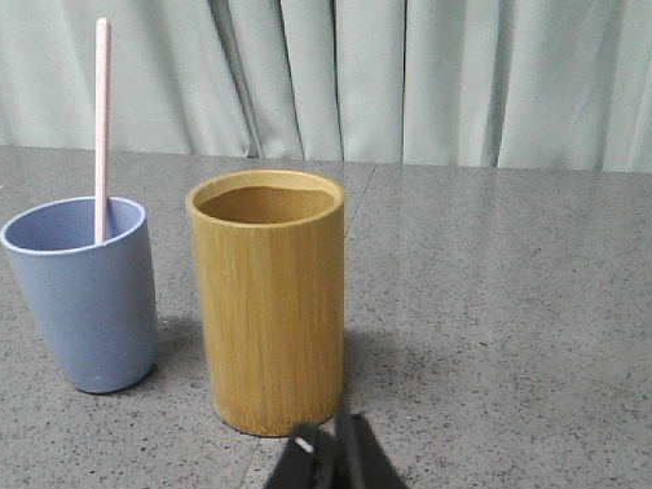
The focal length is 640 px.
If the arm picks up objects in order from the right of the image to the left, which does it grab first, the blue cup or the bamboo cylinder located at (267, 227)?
The bamboo cylinder.

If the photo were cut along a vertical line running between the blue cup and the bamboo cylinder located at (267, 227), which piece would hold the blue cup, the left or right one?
Left.

